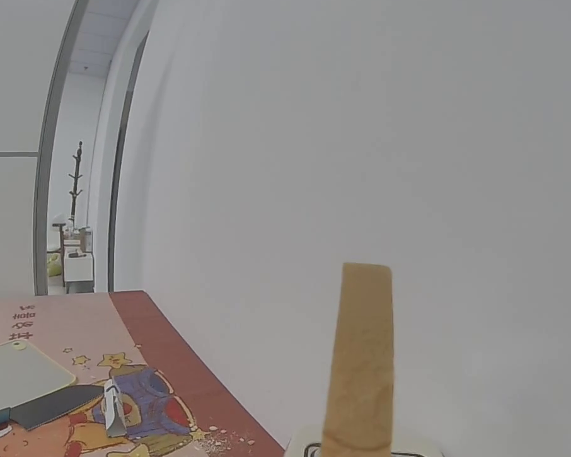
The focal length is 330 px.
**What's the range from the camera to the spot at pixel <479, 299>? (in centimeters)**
20.8 cm

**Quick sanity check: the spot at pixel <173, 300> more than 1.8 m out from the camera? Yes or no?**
no

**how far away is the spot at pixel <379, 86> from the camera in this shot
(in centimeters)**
32.5 cm

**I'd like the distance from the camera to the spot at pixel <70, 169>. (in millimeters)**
4491 mm

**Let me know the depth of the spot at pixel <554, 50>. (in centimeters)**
18.4 cm

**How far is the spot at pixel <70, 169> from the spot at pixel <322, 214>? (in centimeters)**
523.7 cm

